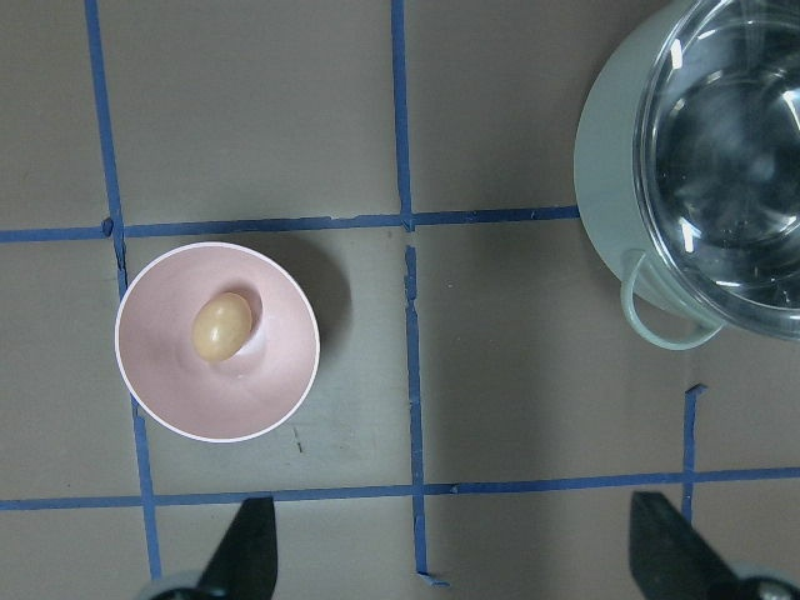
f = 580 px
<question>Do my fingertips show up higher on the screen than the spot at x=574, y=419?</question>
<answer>No.</answer>
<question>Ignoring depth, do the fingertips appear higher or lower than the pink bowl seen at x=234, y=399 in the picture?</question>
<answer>Lower.</answer>
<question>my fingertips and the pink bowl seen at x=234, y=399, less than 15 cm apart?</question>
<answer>No.</answer>
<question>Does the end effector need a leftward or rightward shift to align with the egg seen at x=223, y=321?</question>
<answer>Left.</answer>
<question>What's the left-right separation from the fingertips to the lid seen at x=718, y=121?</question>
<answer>21.6 cm to the right.</answer>
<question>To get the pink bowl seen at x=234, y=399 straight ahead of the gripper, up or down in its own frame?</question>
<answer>Down.</answer>
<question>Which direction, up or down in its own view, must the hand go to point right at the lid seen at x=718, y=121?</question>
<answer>Up.</answer>
